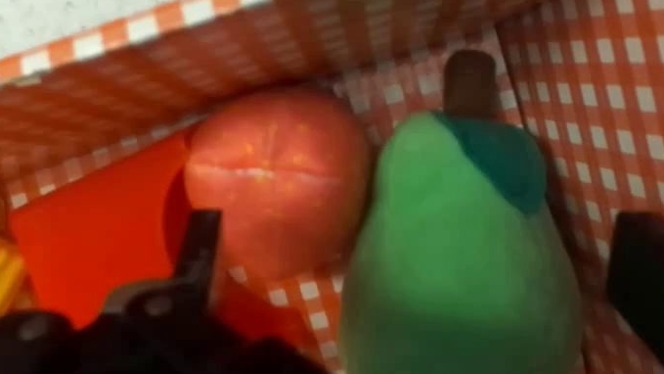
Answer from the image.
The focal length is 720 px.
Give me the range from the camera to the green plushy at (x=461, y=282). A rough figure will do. roughly 17cm
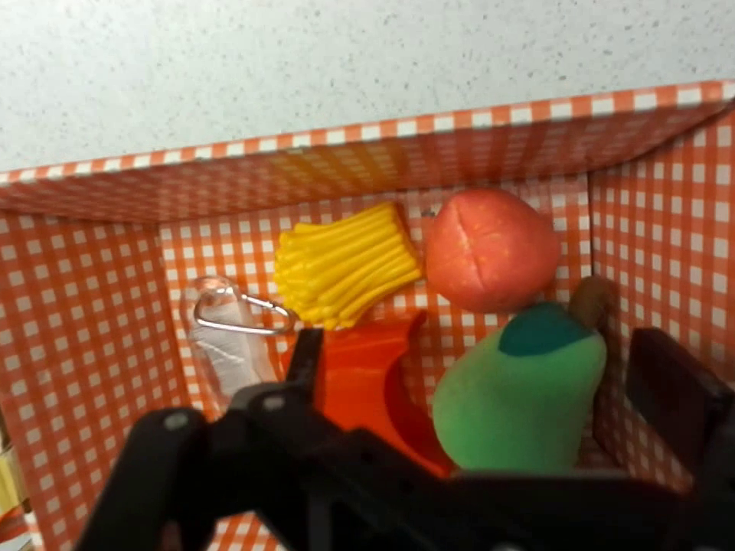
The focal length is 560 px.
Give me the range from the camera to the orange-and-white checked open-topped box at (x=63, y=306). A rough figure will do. roughly 23cm
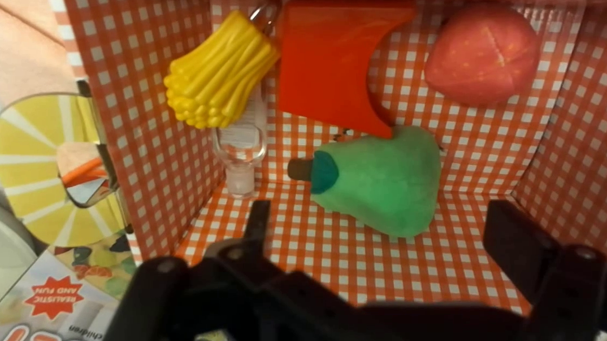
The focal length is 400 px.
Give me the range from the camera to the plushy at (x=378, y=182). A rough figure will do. roughly 23cm
